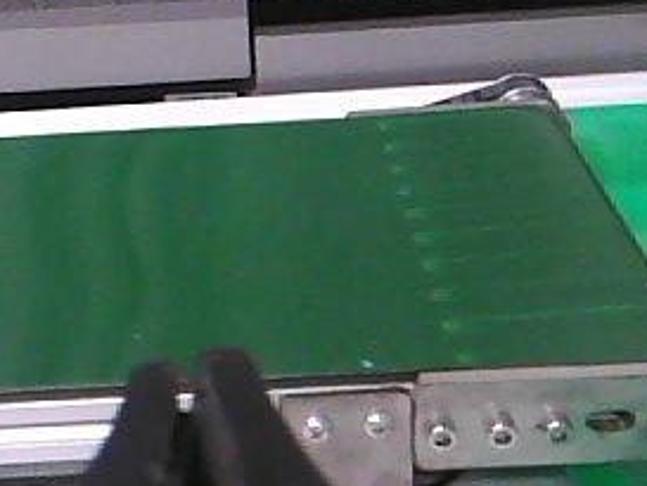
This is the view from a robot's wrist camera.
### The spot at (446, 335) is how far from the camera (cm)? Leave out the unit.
32.4

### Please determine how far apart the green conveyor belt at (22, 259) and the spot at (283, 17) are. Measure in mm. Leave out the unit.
306

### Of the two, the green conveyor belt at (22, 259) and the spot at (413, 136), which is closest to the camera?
green conveyor belt at (22, 259)

